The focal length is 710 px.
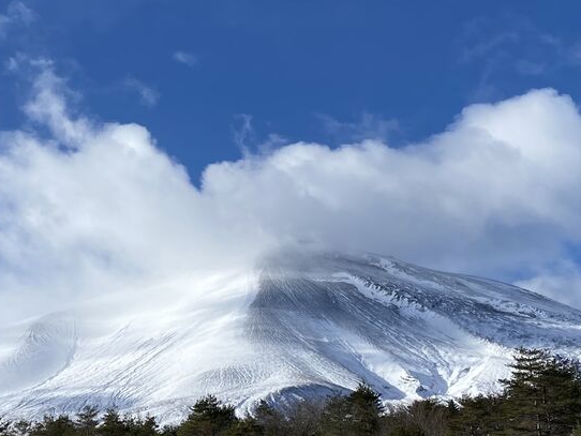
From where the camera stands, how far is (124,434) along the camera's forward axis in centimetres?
3391

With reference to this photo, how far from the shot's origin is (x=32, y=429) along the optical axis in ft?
147

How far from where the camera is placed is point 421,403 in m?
49.9

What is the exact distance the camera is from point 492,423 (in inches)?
1397

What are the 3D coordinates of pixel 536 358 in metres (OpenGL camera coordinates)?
(10.46, -6.32, -34.62)

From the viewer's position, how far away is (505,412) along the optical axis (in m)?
34.0

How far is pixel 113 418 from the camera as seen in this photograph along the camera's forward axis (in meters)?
38.1

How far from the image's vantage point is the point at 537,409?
3192cm

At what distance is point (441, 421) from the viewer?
41.3 m

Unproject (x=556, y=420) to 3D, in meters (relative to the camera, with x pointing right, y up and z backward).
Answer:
(10.27, -8.23, -31.52)

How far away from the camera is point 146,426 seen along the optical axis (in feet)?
120
